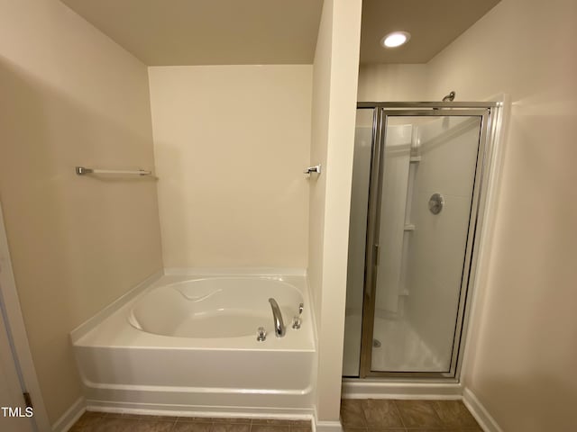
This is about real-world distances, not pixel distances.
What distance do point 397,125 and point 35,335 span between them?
2373 mm

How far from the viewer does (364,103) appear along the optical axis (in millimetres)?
1196

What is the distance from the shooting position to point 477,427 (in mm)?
1216

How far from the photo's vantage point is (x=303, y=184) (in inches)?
77.7

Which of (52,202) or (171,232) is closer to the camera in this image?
(52,202)

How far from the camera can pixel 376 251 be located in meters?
1.34

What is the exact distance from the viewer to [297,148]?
1932mm

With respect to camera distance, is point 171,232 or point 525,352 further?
point 171,232

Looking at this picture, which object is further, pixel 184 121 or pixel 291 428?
pixel 184 121

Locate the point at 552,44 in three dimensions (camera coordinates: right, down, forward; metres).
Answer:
(1.08, -0.70, 0.91)

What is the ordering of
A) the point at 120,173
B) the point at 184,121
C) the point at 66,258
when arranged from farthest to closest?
the point at 184,121 > the point at 120,173 > the point at 66,258

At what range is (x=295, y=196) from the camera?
1994 millimetres

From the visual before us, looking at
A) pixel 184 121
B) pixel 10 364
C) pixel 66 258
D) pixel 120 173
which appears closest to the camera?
pixel 10 364

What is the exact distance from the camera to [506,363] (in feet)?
3.62

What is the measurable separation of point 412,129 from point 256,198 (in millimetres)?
1357

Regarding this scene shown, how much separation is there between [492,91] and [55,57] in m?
2.32

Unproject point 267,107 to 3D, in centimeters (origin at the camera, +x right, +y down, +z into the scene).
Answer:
(-18, -93, 188)

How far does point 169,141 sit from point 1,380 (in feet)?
5.50

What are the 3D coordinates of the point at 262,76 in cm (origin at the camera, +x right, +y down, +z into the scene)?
(-21, -117, 184)

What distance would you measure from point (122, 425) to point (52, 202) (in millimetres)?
1258

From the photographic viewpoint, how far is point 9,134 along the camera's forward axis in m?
0.95

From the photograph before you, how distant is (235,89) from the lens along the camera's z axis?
1857 millimetres

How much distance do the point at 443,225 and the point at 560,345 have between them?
78 cm
